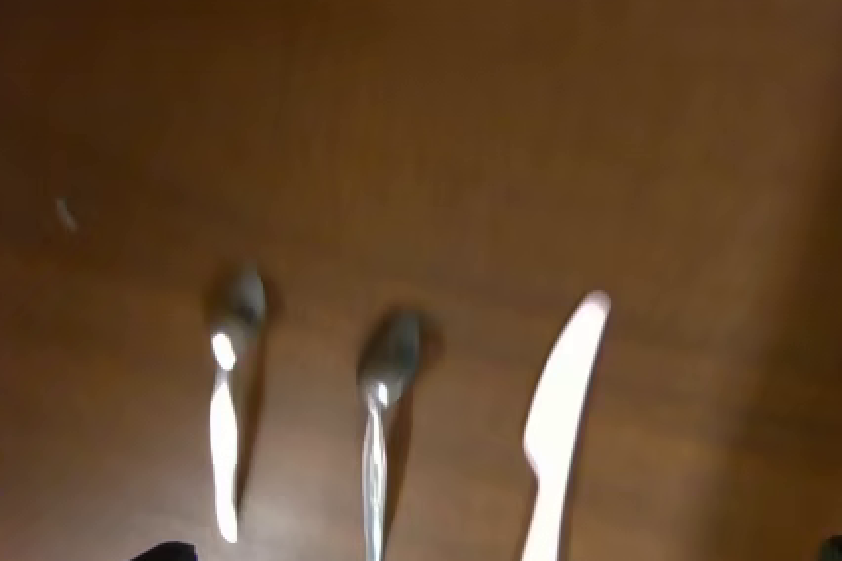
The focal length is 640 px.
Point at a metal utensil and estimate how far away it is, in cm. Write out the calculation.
Pixel: (240, 322)
Opposite edges: (215, 512), (244, 271)
Span in the image = sqrt((244 - 215)^2 + (512 - 271)^2) = 243 px
Physical span: about 12.4 cm
Distance from the camera = focal length * physical span / span in the image = 640 * 12.4 / 243 = 32.7 cm
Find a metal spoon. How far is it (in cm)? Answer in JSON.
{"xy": [394, 354], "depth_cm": 29.3}
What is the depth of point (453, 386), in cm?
28.8
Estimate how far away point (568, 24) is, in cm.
25.8
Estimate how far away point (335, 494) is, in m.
0.309
